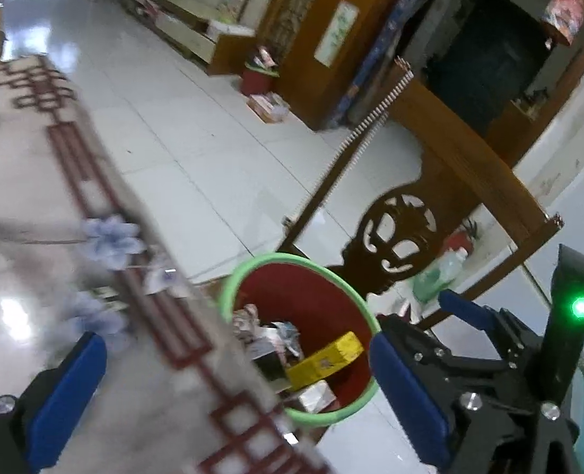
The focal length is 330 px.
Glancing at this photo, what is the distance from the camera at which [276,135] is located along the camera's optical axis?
2.053 metres

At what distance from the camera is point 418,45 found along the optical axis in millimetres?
2442

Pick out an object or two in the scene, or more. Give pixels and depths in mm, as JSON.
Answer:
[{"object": "yellow box", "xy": [323, 360], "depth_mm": 446}, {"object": "bin", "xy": [338, 285], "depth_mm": 503}]

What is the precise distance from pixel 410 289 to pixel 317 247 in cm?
59.4

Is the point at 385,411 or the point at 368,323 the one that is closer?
the point at 368,323

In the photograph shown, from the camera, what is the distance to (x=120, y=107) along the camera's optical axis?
1.576 metres

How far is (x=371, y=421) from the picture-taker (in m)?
1.083

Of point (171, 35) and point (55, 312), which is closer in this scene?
point (55, 312)

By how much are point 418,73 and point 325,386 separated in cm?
346.3

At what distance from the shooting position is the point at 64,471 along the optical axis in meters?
0.143

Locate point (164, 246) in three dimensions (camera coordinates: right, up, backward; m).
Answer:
(-0.128, -0.010, -0.310)

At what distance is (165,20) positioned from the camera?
2.311 meters

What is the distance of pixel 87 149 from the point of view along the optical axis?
1.086 feet

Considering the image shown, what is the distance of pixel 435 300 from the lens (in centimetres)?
158.2

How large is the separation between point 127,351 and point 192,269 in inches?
38.32

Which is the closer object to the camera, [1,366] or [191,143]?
[1,366]

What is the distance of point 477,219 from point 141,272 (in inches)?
73.34

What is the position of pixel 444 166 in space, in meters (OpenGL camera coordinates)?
(0.278, 0.124, -0.534)
